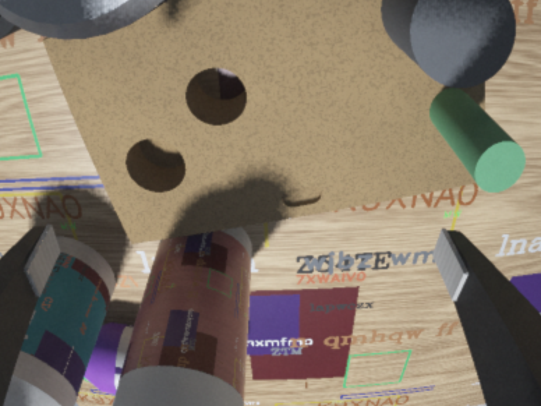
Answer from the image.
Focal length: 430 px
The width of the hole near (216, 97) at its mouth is 0.027 m.
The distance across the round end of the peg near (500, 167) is 0.022 m.
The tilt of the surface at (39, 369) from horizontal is 90°.
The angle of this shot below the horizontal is 55°.
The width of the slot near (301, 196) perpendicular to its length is 0.011 m.
